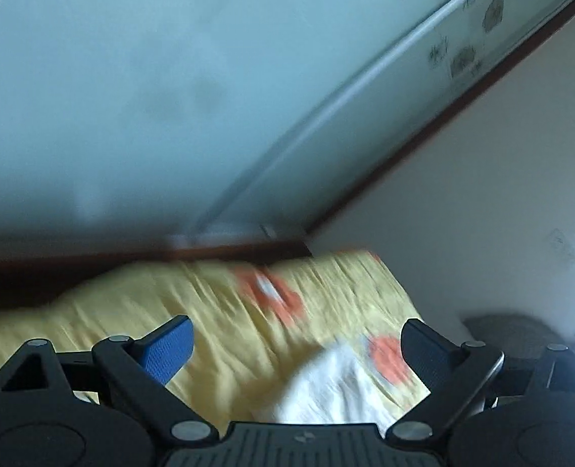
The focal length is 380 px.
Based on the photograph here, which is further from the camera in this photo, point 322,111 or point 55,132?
point 322,111

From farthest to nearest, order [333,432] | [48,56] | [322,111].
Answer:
[322,111]
[48,56]
[333,432]

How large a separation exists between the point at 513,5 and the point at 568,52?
1.922 feet

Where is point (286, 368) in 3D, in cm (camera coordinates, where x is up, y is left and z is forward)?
(-13.2, 0.1, 35.4)

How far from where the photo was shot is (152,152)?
0.63 metres

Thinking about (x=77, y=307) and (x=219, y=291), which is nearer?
(x=77, y=307)

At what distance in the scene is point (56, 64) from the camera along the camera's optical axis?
362mm

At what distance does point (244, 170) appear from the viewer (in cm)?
90.2

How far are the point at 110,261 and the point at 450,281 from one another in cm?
129.8

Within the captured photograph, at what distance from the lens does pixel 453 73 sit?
1.17m

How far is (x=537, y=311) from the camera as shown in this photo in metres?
1.32

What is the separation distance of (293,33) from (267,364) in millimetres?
511

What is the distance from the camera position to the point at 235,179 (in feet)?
2.98

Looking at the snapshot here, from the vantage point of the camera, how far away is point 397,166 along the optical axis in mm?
1578

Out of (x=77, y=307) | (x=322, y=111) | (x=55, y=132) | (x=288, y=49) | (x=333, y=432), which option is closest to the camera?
(x=333, y=432)

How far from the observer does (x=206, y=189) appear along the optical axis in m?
0.87

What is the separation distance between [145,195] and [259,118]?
0.28 m

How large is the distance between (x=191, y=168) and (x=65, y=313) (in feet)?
1.82

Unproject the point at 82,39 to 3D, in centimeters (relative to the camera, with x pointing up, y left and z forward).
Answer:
(23.0, 24.7, 35.9)

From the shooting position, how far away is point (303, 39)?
59.5cm

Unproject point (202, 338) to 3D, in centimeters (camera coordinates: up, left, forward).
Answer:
(-8.5, 6.9, 29.3)

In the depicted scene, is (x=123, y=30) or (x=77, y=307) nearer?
(x=77, y=307)

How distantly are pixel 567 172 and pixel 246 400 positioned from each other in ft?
5.27
